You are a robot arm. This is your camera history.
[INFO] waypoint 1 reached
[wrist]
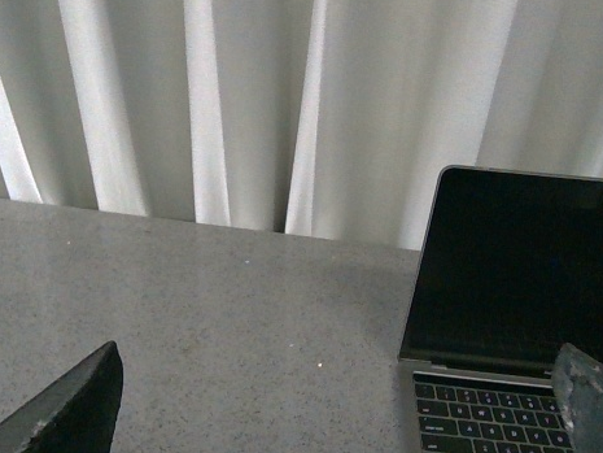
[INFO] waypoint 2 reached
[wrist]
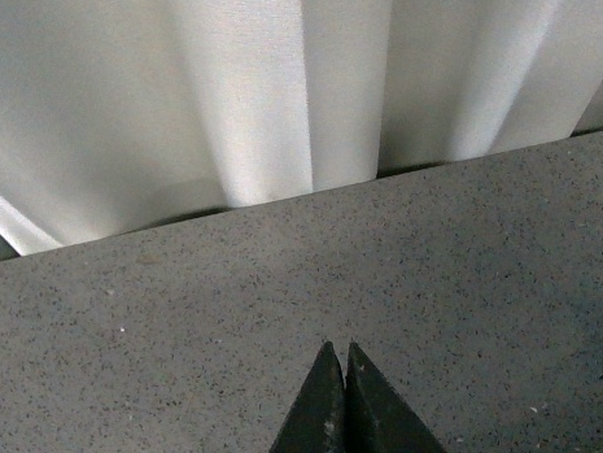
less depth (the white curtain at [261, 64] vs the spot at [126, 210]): white curtain at [261, 64]
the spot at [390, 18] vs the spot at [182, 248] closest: spot at [390, 18]
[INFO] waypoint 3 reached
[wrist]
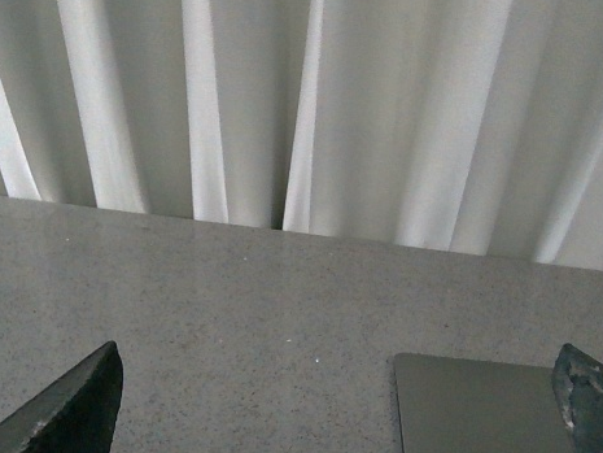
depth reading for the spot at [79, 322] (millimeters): 525
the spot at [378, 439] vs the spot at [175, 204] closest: spot at [378, 439]
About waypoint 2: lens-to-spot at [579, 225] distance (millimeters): 376
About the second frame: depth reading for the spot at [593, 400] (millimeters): 306
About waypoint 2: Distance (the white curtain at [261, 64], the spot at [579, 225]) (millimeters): 257
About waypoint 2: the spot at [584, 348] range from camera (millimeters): 324
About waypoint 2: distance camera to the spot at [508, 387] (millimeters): 312
